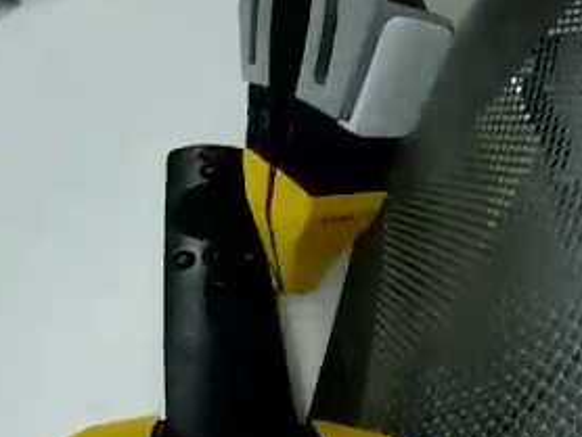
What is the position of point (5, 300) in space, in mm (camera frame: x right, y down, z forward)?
(-119, 36, 156)

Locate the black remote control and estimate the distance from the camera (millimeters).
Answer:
(216, 333), 134 millimeters

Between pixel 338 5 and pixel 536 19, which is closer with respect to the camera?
pixel 338 5

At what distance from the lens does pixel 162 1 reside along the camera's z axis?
1.293ft

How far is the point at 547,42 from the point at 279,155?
4.75 inches

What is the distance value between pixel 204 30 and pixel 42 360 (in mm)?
291

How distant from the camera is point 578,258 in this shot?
0.361 feet

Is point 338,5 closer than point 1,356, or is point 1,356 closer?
point 338,5

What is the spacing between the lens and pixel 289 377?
0.452 ft

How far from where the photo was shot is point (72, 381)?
136 mm

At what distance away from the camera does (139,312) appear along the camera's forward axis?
15.9cm

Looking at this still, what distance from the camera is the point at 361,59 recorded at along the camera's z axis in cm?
8.6

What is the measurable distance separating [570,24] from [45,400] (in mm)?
239

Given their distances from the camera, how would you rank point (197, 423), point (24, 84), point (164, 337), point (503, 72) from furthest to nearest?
1. point (24, 84)
2. point (503, 72)
3. point (164, 337)
4. point (197, 423)

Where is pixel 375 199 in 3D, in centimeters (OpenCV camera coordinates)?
(2.3, -0.5, 12.1)

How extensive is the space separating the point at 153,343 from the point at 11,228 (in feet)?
0.327

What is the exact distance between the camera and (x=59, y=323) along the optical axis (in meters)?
0.152

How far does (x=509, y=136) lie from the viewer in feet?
0.505
